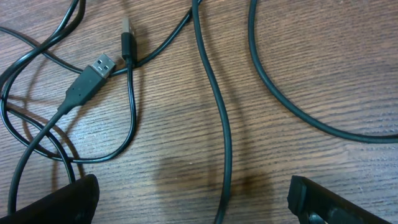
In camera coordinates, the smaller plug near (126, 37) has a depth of 13.1 cm.
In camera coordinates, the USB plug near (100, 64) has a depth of 13.5 cm.
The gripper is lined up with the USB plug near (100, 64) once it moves 6.5 cm to the left and 4.4 cm up.
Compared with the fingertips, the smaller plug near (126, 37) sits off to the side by 4.7 cm to the left.
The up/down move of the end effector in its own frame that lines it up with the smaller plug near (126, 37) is 6.1 cm up.
